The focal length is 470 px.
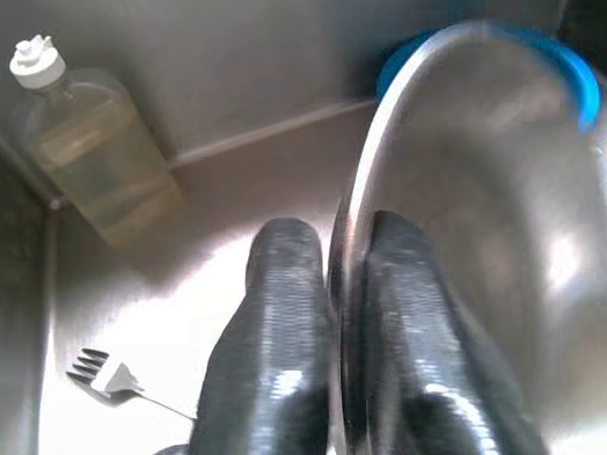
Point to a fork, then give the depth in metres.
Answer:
(115, 378), 0.302 metres

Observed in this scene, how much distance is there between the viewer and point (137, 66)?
33.6 centimetres

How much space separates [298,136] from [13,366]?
27.5cm

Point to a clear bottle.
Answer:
[90, 146]

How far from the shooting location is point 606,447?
0.166 meters

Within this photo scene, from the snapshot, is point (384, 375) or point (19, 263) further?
point (19, 263)

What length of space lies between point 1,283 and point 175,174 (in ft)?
0.518

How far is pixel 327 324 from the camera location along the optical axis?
0.065 metres

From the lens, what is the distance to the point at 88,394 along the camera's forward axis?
305 millimetres

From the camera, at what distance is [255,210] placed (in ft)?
1.228

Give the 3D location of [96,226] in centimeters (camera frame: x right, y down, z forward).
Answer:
(-16.2, -0.1, 35.8)

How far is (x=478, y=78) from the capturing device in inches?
5.81

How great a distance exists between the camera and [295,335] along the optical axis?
0.203 feet

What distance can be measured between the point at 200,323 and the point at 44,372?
0.355 ft

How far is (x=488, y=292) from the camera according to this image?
171 millimetres

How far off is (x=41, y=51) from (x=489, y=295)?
27.3 cm

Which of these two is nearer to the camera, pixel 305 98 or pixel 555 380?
pixel 555 380

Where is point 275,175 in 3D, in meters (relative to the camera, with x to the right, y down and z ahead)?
(-0.024, -0.045, 0.391)

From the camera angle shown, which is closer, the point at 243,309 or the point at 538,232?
the point at 243,309
